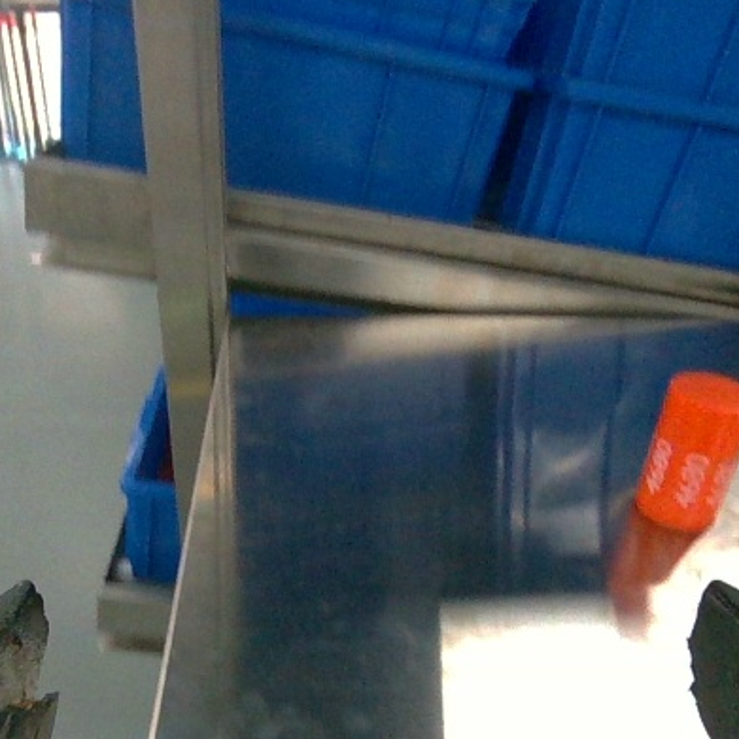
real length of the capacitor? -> Approximately 9.3 cm.
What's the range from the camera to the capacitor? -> Approximately 42.5 cm.
